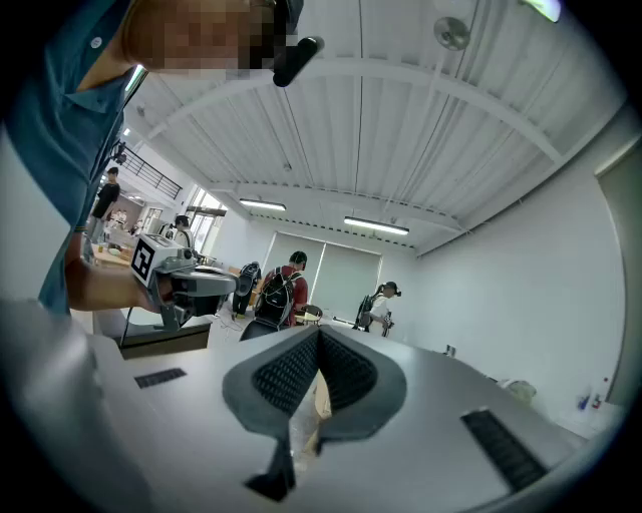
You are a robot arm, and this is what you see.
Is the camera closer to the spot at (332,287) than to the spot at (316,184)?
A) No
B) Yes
A

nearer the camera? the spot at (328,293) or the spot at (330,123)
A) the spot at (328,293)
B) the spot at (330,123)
B

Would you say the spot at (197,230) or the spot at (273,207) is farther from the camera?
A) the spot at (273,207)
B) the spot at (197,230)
B

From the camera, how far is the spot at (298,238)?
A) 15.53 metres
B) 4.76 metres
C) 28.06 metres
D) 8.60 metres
B

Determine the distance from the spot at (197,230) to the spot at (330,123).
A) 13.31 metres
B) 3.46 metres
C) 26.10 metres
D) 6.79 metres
D

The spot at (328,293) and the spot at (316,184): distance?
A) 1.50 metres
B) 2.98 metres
B

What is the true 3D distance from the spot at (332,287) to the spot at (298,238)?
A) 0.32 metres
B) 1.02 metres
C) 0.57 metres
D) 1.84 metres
D

